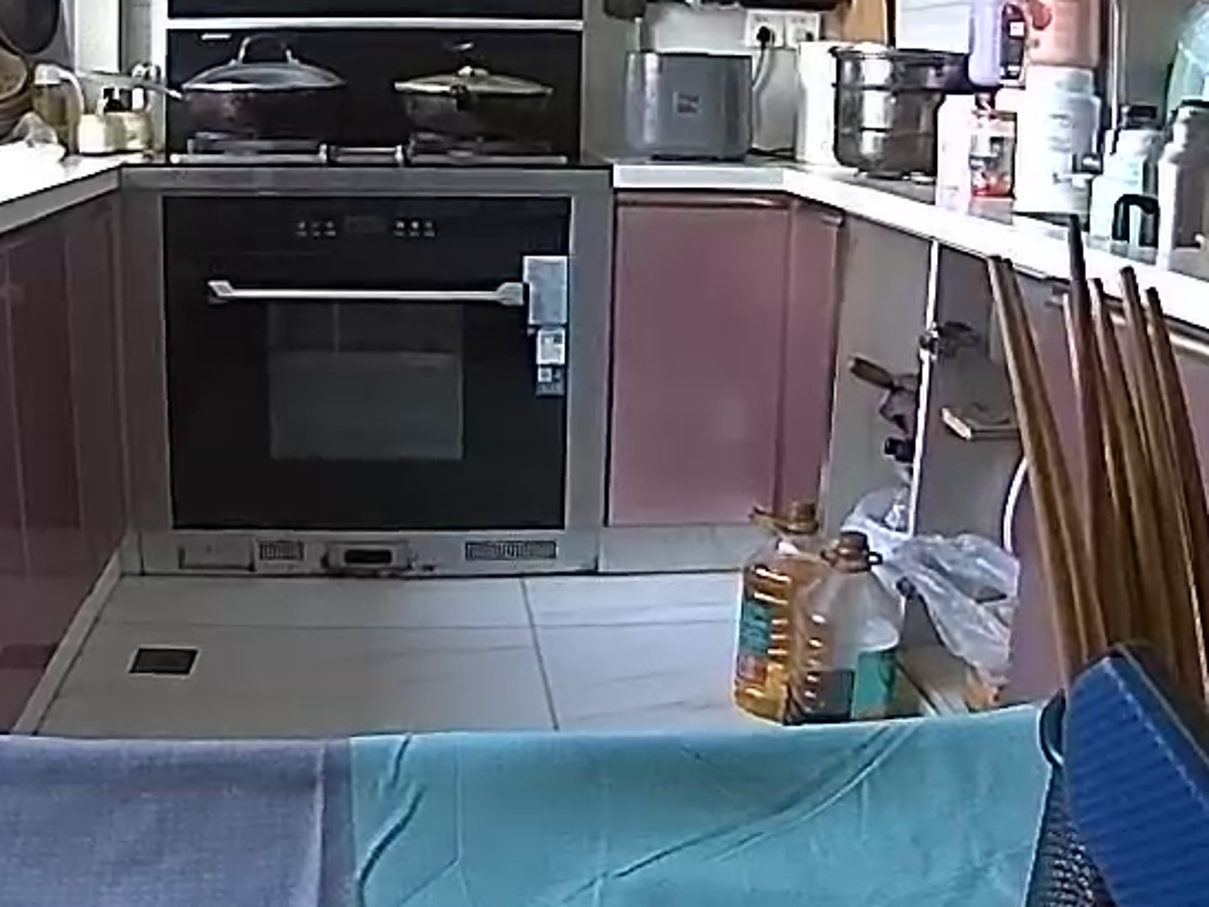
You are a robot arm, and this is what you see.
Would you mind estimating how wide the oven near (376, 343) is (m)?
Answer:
0.81 m, roughly.
